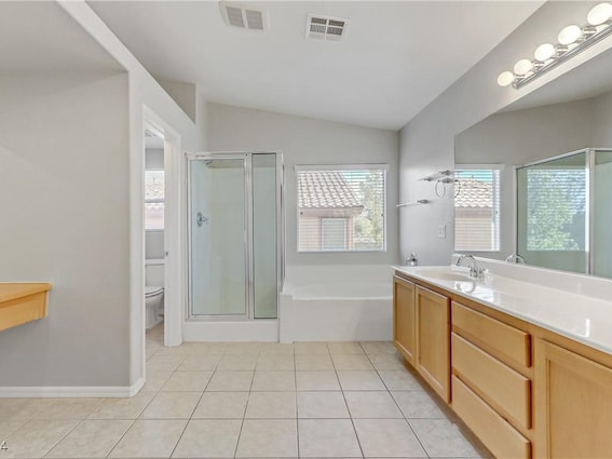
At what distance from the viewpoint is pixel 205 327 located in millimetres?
3255

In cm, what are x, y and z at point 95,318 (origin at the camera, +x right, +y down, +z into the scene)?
(-145, 61, 214)

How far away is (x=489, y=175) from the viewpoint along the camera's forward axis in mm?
2414

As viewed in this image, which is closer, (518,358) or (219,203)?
(518,358)

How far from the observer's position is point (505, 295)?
5.72 feet

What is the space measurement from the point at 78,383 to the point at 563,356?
2708 mm

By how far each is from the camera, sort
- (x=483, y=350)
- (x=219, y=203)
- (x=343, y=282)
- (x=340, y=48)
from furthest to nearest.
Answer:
(x=343, y=282), (x=219, y=203), (x=340, y=48), (x=483, y=350)

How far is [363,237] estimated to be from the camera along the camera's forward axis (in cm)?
440

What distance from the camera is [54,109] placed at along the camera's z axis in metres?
2.14

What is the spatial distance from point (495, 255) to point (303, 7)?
217 centimetres

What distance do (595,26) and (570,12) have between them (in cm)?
27

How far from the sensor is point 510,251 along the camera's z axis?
222 cm

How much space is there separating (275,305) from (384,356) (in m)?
1.18

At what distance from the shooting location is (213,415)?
6.42 ft

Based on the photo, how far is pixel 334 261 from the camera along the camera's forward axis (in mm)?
4343

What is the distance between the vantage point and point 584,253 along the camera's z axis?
1691mm

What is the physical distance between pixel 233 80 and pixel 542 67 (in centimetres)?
273

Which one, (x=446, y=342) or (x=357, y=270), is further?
(x=357, y=270)

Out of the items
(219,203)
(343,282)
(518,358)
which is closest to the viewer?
(518,358)

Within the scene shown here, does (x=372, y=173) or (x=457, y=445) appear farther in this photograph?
(x=372, y=173)

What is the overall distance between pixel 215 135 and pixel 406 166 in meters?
2.51

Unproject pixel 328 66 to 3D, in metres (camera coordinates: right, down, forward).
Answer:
(0.20, -1.47, 2.90)

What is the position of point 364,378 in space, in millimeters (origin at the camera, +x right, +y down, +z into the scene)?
(437, 1132, 2463)
